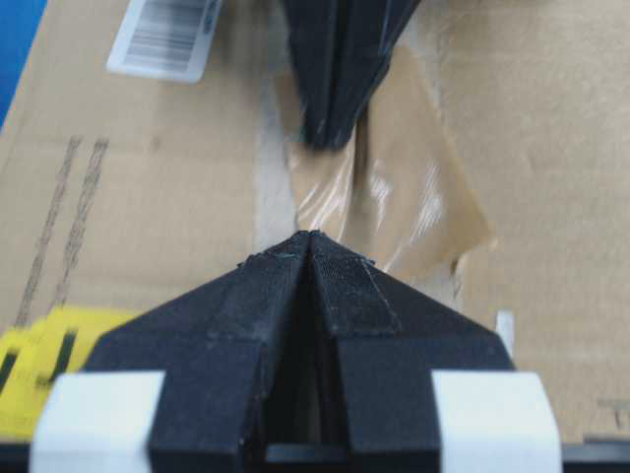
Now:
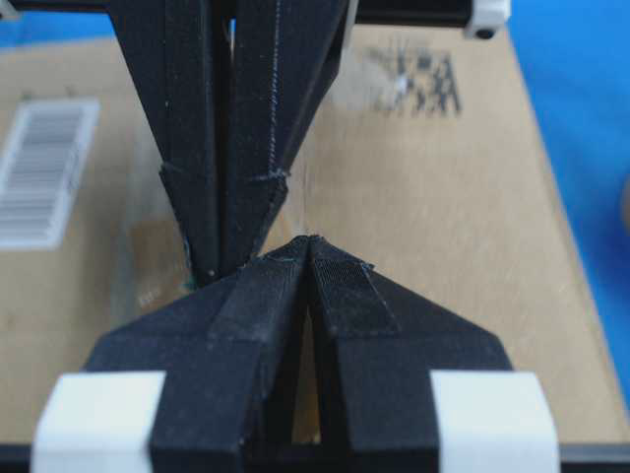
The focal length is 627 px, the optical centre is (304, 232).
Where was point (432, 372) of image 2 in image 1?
on the gripper
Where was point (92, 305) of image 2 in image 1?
[227, 62]
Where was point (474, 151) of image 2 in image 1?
out of view
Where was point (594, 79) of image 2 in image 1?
out of view
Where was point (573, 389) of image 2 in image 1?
out of view
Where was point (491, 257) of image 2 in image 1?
out of view
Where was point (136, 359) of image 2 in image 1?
on the gripper
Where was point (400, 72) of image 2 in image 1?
out of view
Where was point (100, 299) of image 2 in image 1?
[237, 56]
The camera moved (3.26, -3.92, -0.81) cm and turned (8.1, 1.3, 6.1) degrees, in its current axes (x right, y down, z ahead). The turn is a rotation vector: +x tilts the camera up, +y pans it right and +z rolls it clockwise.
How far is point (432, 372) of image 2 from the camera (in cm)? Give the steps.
In image 1: it moves with the camera, so can't triangulate
Depth ≈ 6.9 cm
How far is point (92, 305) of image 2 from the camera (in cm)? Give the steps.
In image 1: (227, 62)
Lens distortion: small
Corrected for the turn = (227, 62) rotated by (-8.1, -1.3, -6.1) degrees = (202, 163)
Parallax in y = 163 − 305 = -142 px
Pixels from centre = 163 − 232 = -69 px
Depth = (focal length × move down − pixels from centre × move ahead) ÷ parallax = (627 × (-3.92) − (-69) × (-0.81)) ÷ (-142) = (-2457.84 − 55.89) ÷ (-142) = -2513.73 ÷ (-142) = 17.7 cm
